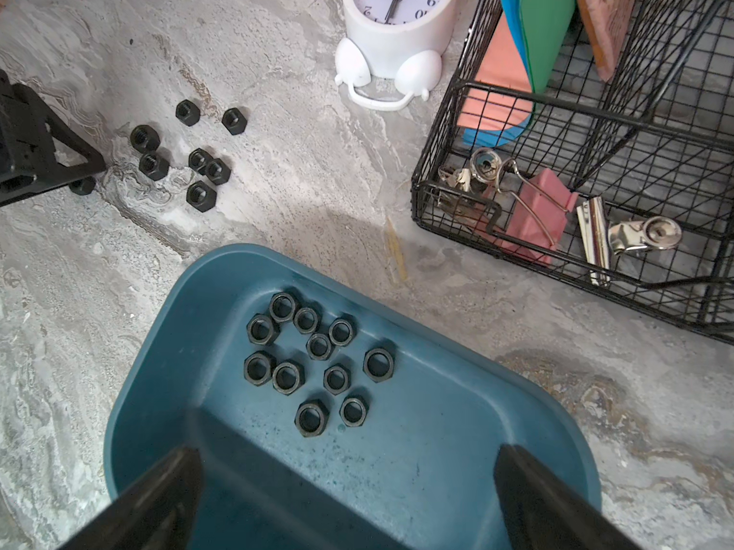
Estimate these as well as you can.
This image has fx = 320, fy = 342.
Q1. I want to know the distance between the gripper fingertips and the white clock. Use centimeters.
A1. 25.5 cm

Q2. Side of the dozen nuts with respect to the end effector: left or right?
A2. left

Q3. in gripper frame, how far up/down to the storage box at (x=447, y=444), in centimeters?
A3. down: 9.9 cm

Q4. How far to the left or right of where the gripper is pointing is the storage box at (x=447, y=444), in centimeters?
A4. right: 6.2 cm

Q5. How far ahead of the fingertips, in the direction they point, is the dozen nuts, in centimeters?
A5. 11.6 cm

